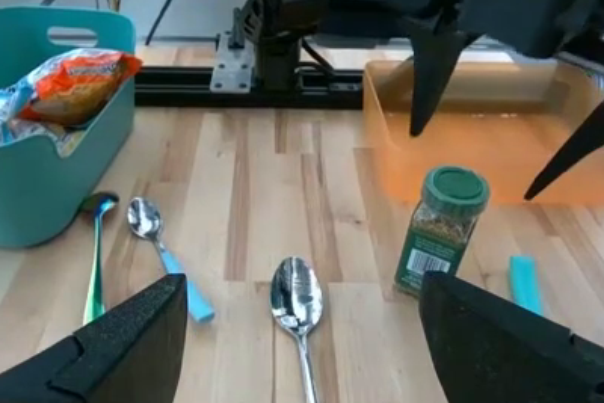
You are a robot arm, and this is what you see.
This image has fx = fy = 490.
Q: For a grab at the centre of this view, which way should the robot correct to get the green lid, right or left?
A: Right
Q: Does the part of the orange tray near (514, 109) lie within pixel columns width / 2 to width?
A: Yes
